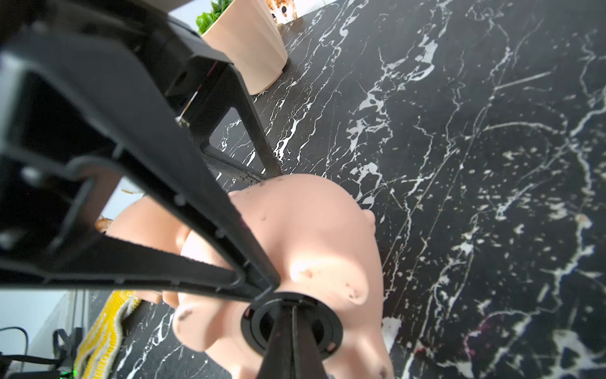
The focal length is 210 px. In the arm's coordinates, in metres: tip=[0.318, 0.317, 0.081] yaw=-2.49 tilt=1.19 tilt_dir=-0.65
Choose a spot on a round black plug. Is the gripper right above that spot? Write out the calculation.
Round black plug: at (253, 323)
Spot straight below the gripper: (295, 313)
Gap right in the picture ≈ -0.013 m
Gap up in the picture ≈ -0.004 m
Picture right, in the arm's axes = (cos(yaw), sin(yaw)) = (cos(-2.49), sin(-2.49)) = (-0.795, -0.606)
Picture up, in the arm's axes = (-sin(yaw), cos(yaw)) = (0.606, -0.795)
Move = gap right × picture right + gap up × picture up = -0.013 × (-0.795, -0.606) + (-0.004) × (0.606, -0.795) = (0.008, 0.011) m
Goal = tip + move = (0.318, 0.317) + (0.008, 0.011) = (0.326, 0.328) m
Distance to move = √(0.008² + 0.011²) = 0.014 m
Lined up (within 0.02 m)? 0.014 < 0.02, so yes
